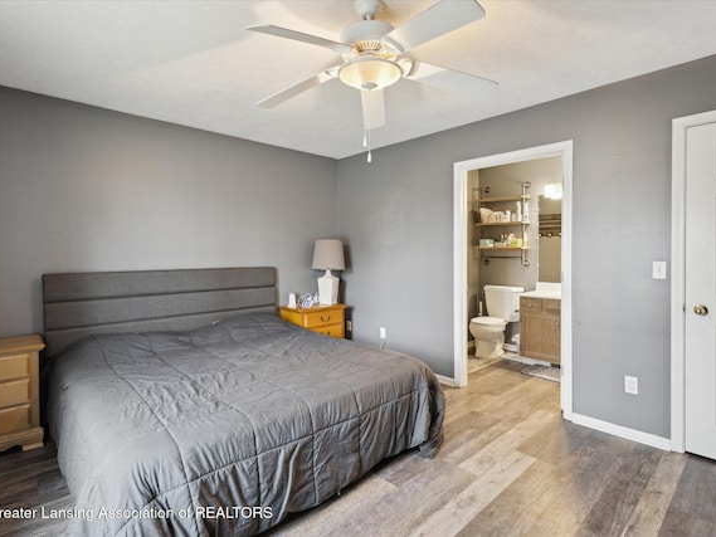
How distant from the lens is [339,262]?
434 centimetres

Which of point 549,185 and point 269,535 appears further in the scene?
point 549,185

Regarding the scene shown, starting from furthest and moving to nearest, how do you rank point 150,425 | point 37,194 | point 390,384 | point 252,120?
1. point 252,120
2. point 37,194
3. point 390,384
4. point 150,425

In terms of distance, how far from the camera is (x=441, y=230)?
3810 mm

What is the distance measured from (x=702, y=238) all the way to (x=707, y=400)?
101cm

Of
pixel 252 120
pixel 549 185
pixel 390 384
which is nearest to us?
pixel 390 384

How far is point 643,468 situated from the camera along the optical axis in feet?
7.77

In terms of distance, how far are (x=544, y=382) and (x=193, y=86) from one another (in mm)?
4069

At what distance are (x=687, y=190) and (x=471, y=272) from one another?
115 inches

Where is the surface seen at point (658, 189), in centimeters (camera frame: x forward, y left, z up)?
(260, -199, 53)

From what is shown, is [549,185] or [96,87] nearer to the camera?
[96,87]

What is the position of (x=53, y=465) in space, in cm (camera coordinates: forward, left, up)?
(233, 188, -122)

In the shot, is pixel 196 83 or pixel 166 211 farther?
pixel 166 211

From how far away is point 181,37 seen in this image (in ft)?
6.76

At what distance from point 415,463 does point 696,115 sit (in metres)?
2.78

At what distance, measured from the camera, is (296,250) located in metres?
4.44

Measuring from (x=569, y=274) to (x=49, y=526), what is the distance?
353cm

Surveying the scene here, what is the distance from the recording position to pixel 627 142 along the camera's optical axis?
271 cm

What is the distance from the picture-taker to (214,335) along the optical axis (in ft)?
10.8

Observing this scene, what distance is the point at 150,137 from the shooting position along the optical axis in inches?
131

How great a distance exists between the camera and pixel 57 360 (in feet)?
8.75

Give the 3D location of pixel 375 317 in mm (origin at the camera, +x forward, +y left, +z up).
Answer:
(4467, -200, -567)

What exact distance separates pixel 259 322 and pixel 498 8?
2.94 metres
